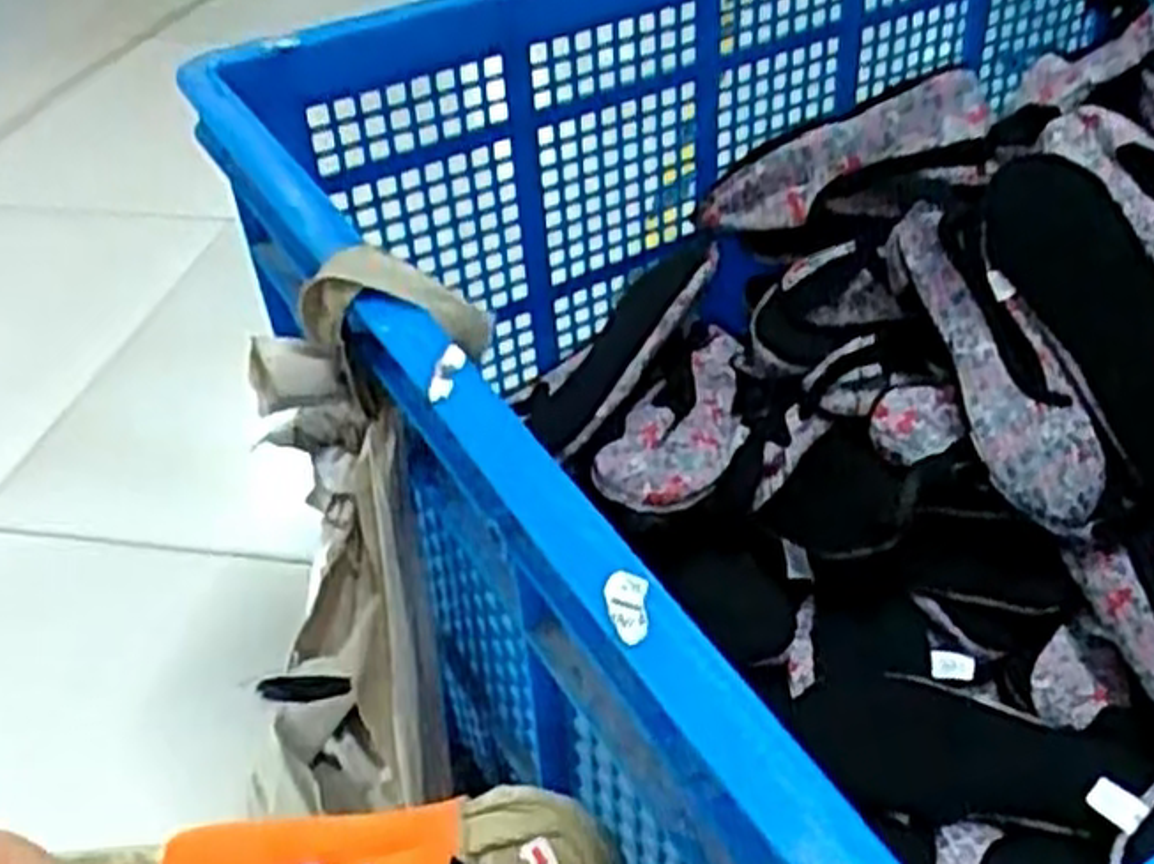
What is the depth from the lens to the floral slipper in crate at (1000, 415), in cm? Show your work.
Edges: (909, 211), (1087, 540)
True size across the view ~ 26.0 cm
Apparent size = sqrt((1087 - 909)**2 + (540 - 211)**2) = 374 px
Focal length ~ 1200 px
Distance = focal length * true size / apparent size = 1200 * 26.0 / 374 = 83.4 cm
